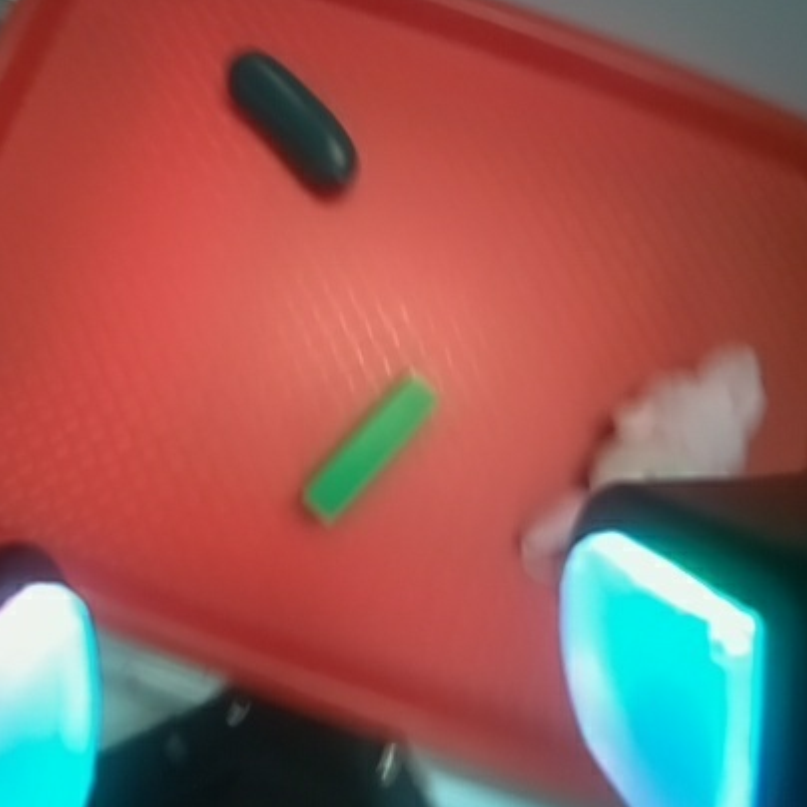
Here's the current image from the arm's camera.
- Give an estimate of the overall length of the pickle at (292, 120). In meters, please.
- 0.073 m
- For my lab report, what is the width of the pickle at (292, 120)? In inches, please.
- 1.1 in
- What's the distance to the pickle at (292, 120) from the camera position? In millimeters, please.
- 271 mm
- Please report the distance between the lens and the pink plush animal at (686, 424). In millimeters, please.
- 254 mm
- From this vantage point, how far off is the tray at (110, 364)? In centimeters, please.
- 27.1 cm
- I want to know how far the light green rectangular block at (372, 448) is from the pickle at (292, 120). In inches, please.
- 5.4 in
